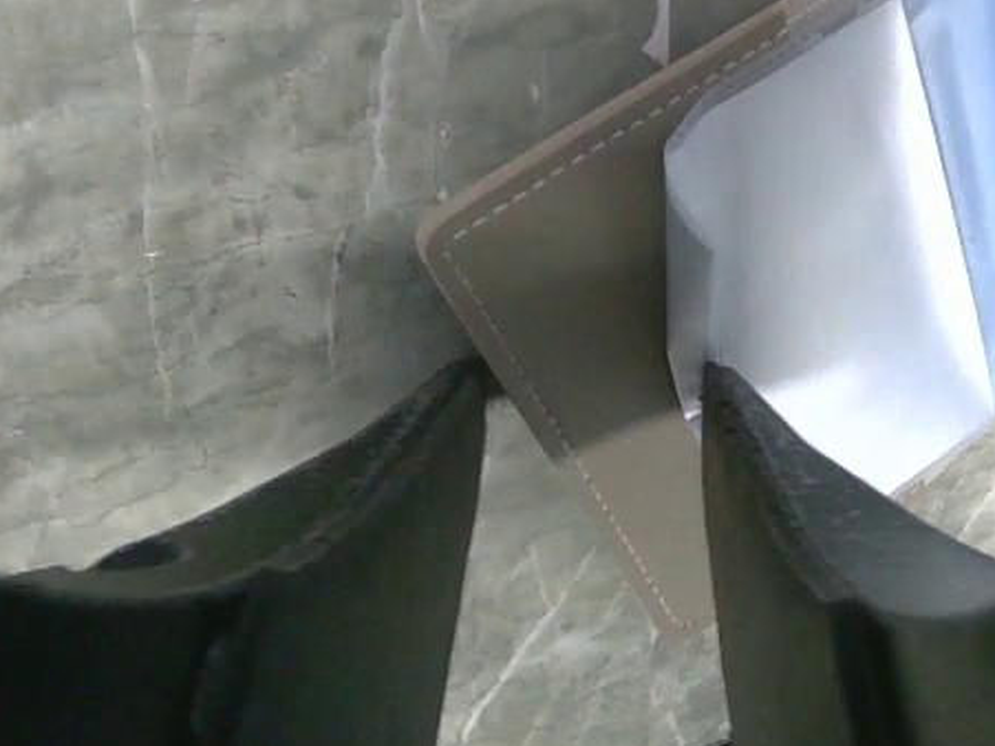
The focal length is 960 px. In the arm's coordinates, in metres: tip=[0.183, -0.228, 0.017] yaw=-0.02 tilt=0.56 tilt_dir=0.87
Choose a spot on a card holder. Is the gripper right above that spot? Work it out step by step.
Card holder: at (921, 250)
Spot straight below the gripper: (574, 356)
Gap right in the picture ≈ 0.060 m
Gap up in the picture ≈ 0.012 m
Picture right, in the arm's axes = (cos(yaw), sin(yaw)) = (cos(-0.02), sin(-0.02)) = (1.000, -0.020)
Picture up, in the arm's axes = (-sin(yaw), cos(yaw)) = (0.020, 1.000)
Move = gap right · picture right + gap up · picture up = 0.060 · (1.000, -0.020) + 0.012 · (0.020, 1.000) = (0.060, 0.011) m
Goal = tip + move = (0.183, -0.228) + (0.060, 0.011) = (0.243, -0.217) m
Distance to move = √(0.060² + 0.011²) = 0.061 m
Lined up (within 0.02 m)? 0.061 ≥ 0.02, so no
